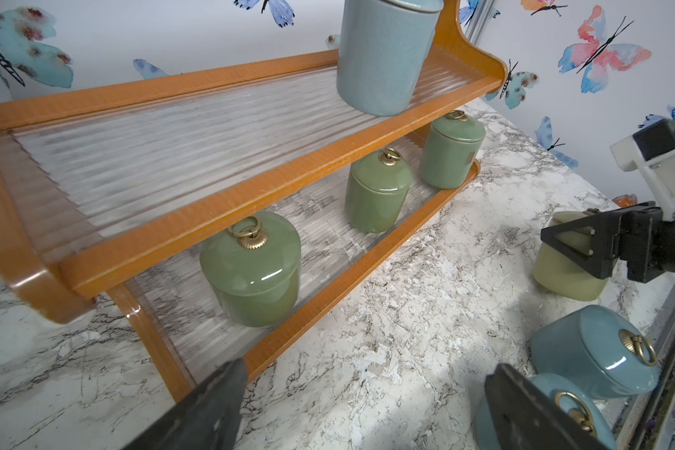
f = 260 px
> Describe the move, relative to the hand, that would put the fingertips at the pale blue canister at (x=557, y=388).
15.0 cm to the right, 10.7 cm down and 6.2 cm forward, relative to the hand.
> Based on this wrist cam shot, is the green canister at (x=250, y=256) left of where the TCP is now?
yes
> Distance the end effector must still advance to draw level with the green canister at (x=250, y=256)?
Close to 9.6 cm.
